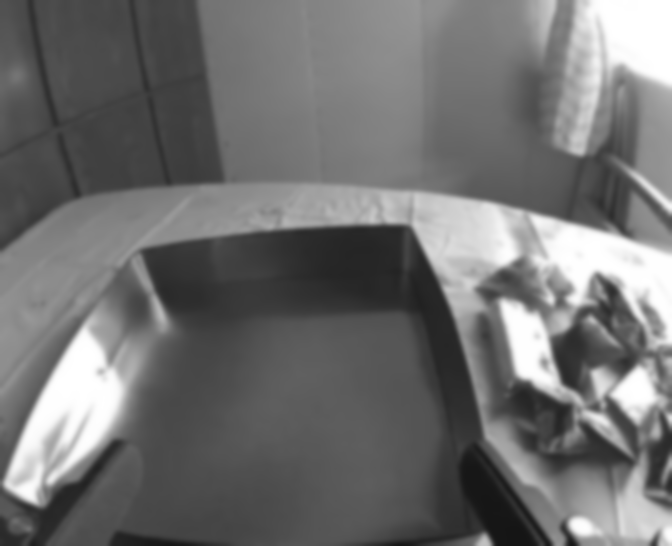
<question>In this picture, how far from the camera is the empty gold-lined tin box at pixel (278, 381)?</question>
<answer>roughly 0.267 m</answer>
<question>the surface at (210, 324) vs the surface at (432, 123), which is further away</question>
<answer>the surface at (432, 123)</answer>
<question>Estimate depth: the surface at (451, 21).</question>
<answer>roughly 1.040 m</answer>
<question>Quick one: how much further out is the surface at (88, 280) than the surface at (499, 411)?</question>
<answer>roughly 0.164 m</answer>
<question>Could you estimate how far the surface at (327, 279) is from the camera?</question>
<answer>roughly 0.370 m</answer>
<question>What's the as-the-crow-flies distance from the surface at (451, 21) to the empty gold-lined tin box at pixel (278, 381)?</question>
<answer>roughly 1.287 m</answer>
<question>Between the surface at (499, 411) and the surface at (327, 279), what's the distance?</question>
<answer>roughly 0.201 m</answer>
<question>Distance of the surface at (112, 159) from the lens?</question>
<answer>roughly 0.899 m</answer>
